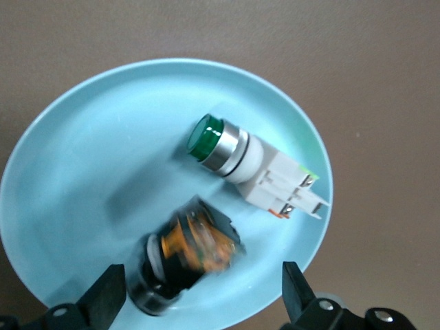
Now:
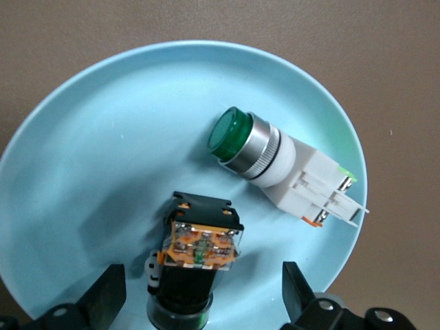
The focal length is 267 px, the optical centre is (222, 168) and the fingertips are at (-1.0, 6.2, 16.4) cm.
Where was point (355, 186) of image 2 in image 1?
[321, 183]
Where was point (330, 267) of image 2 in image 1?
[302, 255]
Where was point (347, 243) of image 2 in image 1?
[316, 233]
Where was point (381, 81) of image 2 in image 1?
[346, 89]
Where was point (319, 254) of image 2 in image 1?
[291, 242]
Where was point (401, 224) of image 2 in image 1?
[367, 217]
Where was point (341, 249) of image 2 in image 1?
[311, 239]
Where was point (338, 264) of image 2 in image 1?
[310, 252]
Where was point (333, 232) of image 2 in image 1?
[301, 224]
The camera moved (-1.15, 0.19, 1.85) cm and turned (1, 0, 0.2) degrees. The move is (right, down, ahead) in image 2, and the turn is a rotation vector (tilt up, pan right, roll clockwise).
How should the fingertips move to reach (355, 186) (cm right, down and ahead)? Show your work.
Match in image 1: (321, 183)
Lens distortion: small
Corrected for the turn = (321, 183) rotated by (-1, 0, -0.2) degrees = (321, 187)
Parallax in x = 321 - 355 = -34 px
Pixels from centre = 321 - 222 = 99 px
Depth = (focal length · move right - pixels from centre · move ahead) / parallax = (267 · (-1.15) - 99 · 1.85) / (-34) = (-307.05 - 183.15) / (-34) = -490.2 / (-34) = 14.4 cm
Right of the camera = (x - centre x) · depth / focal length = (355 - 222) · 14.4 / 267 = 7.2 cm
Down from the camera = (y - centre y) · depth / focal length = (186 - 168) · 14.4 / 267 = 1.0 cm
Offset = (right, down, depth) - fingertips = (7.2, 1.0, 14.4) - (-1.0, 6.2, 16.4) = (8.2, -5.2, -2.0) cm
Between the fingers? no
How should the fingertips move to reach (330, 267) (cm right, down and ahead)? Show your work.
Match in image 1: (302, 255)
Lens distortion: small
Corrected for the turn = (302, 255) rotated by (-1, 0, -0.2) degrees = (303, 260)
Parallax in x = 303 - 330 = -27 px
Pixels from centre = 303 - 222 = 81 px
Depth = (focal length · move right - pixels from centre · move ahead) / parallax = (267 · (-1.15) - 81 · 1.85) / (-27) = (-307.05 - 149.85) / (-27) = -456.9 / (-27) = 16.9 cm
Right of the camera = (x - centre x) · depth / focal length = (330 - 222) · 16.9 / 267 = 6.8 cm
Down from the camera = (y - centre y) · depth / focal length = (267 - 168) · 16.9 / 267 = 6.3 cm
Offset = (right, down, depth) - fingertips = (6.8, 6.3, 16.9) - (-1.0, 6.2, 16.4) = (7.8, 0.1, 0.5) cm
Between the fingers? no
